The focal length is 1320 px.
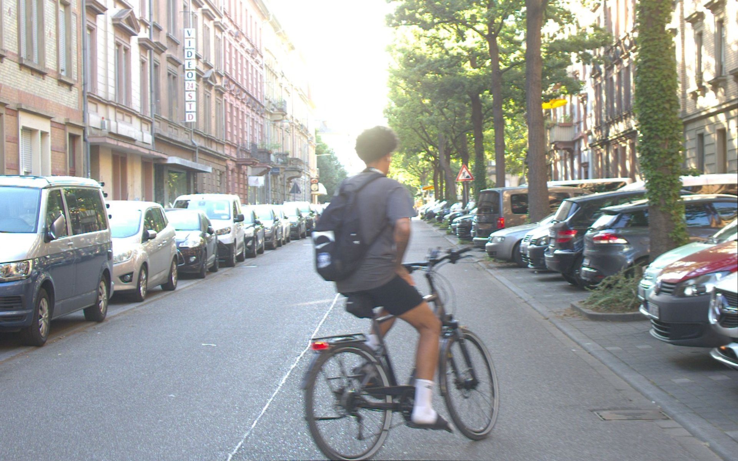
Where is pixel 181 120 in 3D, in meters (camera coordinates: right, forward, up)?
(-7.70, 54.81, 4.35)

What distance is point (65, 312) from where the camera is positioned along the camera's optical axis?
15.6 m

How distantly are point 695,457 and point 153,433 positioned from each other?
356cm

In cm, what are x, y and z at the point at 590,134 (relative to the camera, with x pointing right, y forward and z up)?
(1257, 7396, 511)

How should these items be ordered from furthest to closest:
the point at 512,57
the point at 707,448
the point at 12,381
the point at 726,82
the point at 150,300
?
the point at 512,57
the point at 726,82
the point at 150,300
the point at 12,381
the point at 707,448

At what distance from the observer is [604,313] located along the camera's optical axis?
1626 cm

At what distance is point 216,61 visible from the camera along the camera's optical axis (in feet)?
215

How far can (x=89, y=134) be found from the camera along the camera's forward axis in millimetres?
39522

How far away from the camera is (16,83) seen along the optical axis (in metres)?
32.0

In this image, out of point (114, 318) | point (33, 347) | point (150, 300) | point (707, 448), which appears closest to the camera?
point (707, 448)

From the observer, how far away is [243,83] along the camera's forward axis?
249 feet

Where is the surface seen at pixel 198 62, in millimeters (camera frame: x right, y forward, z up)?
(-7409, 57992, 7143)

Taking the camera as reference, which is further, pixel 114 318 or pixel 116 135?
pixel 116 135

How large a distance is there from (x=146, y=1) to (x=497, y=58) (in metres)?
14.4

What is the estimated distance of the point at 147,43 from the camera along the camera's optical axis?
48144mm

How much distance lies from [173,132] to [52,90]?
54.5ft

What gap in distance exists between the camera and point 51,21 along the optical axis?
35.5 meters

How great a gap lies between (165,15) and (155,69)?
2.71m

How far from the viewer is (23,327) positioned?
14464 mm

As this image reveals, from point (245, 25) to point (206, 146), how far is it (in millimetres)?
19173

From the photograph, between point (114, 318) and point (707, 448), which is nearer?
point (707, 448)

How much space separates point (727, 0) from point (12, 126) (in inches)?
899

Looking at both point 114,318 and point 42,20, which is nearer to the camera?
point 114,318
